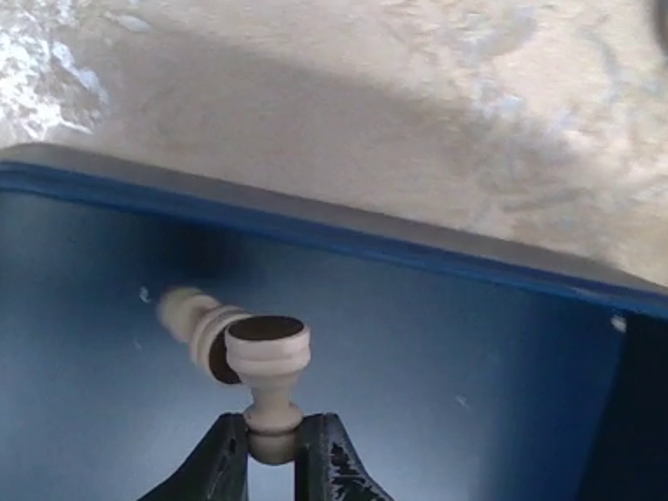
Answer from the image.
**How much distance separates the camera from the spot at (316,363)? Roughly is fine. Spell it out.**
Eight inches.

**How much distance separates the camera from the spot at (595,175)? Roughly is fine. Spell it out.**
Eight inches.

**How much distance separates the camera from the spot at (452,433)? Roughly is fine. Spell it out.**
Eight inches.

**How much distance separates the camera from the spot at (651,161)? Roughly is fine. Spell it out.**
Eight inches.

